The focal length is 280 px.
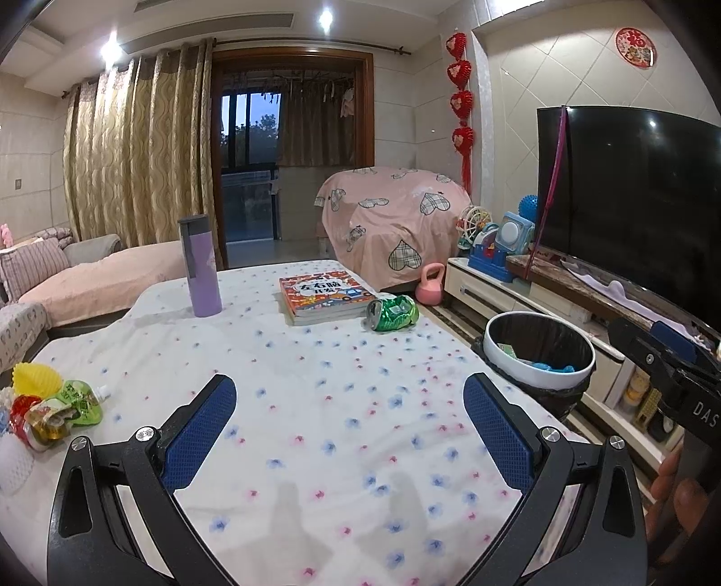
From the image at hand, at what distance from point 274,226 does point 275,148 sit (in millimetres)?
1105

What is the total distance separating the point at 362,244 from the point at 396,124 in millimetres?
1514

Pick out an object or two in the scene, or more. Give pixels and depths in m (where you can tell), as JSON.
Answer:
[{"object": "TV stand", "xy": [541, 302], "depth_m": 0.974}, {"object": "white trash bin", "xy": [539, 361]}, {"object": "purple bottle", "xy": [201, 266], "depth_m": 0.463}, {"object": "pink kettlebell", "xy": [431, 283], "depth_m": 1.682}, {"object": "table", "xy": [316, 406], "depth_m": 0.301}, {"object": "sofa", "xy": [90, 284]}]

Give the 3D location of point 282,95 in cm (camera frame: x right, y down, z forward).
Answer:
(-84.8, -266.7, 293.3)

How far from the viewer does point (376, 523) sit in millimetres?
166

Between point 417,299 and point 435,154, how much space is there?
130.7 centimetres

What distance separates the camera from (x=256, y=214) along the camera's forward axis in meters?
3.586

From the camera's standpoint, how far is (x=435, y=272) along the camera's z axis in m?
1.691

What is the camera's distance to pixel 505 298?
113.9 cm

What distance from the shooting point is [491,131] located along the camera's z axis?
1396mm

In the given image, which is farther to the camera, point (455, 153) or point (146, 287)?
point (455, 153)

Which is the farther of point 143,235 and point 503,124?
point 143,235

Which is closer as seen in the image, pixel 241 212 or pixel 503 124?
pixel 503 124

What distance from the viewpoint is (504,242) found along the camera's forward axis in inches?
50.71

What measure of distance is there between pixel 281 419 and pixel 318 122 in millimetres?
3852

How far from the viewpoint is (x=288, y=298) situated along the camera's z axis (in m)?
0.516

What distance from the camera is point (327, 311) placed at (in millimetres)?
488

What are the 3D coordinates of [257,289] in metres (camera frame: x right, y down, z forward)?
(-0.207, -0.015, 0.627)
